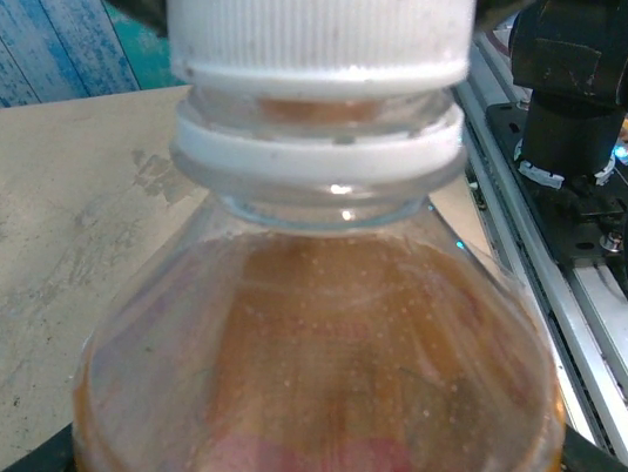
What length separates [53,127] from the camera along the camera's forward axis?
544 mm

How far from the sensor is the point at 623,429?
22.6 cm

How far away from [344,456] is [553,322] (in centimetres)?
29.0

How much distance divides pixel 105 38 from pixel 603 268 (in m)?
0.629

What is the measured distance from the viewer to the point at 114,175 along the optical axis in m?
0.451

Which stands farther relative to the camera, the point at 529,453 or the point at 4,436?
the point at 4,436

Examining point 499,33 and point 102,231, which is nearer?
point 102,231

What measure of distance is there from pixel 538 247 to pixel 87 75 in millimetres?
624

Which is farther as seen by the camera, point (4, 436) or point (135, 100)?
point (135, 100)

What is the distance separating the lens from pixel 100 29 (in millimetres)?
594

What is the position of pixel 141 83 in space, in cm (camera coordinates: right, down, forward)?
(-24.8, -21.8, 64.8)

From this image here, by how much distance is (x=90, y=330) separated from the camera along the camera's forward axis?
31.4cm

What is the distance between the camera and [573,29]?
0.260 metres

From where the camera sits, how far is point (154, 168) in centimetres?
45.0

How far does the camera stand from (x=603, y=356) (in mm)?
262

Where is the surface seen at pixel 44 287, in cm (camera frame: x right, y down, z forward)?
(-20.8, 3.9, 34.9)

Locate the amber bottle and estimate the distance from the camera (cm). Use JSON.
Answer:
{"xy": [319, 378], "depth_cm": 4.3}

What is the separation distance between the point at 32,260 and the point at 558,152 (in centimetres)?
41.7
